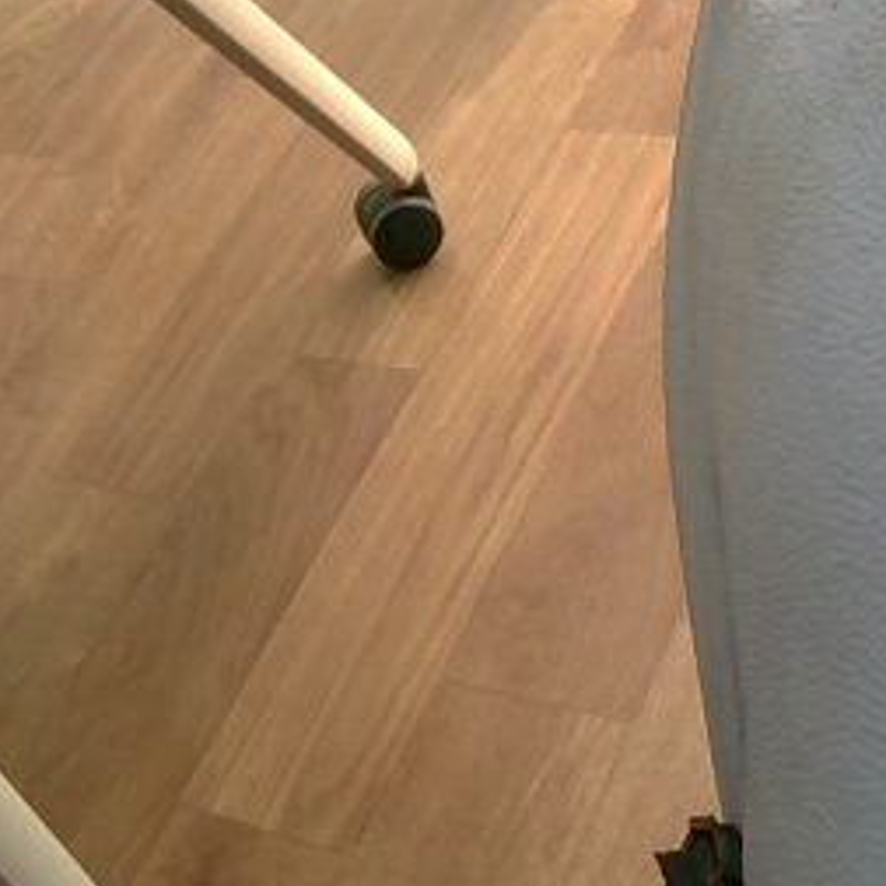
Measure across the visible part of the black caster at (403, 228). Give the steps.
Actual size ≈ 5.7 cm
Endpoints: (383, 188), (422, 266)
Apparent size = sqrt((422 - 383)^2 + (266 - 188)^2) = 87 px
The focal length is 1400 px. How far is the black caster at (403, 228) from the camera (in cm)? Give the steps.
Depth = focal length * actual size / apparent size = 1400 * 5.7 / 87 = 91.7 cm
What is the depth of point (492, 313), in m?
0.888
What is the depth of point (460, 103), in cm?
104.3
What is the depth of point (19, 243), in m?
1.093
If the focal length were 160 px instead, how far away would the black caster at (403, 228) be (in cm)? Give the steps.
Depth = focal length * actual size / apparent size = 160 * 5.7 / 87 = 10.5 cm
